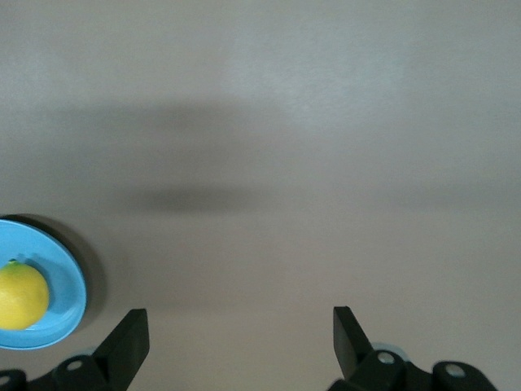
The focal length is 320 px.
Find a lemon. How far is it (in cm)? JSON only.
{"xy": [19, 296], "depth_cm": 38.7}
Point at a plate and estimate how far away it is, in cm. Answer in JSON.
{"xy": [70, 286], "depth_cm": 43.3}
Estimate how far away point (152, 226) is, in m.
0.423
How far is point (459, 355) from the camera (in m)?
0.499
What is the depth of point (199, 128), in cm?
38.6
